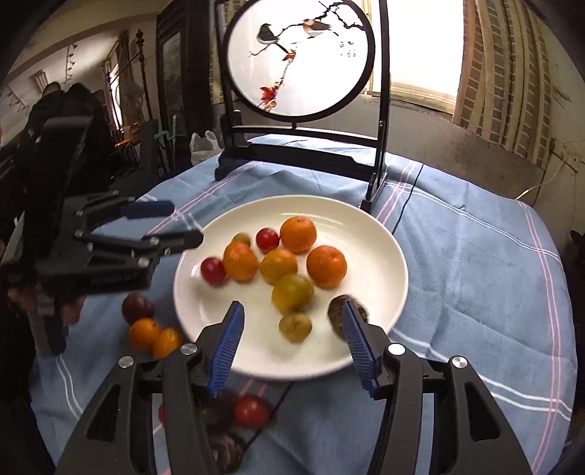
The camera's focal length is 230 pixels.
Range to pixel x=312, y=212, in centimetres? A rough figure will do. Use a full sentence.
The estimated depth of pixel x=312, y=212 from the camera is 32 centimetres.

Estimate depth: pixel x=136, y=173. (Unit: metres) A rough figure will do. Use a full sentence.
From the viewpoint of this photo, pixel x=136, y=173 is 1.61 metres away.

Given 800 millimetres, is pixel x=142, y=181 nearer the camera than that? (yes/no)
No.

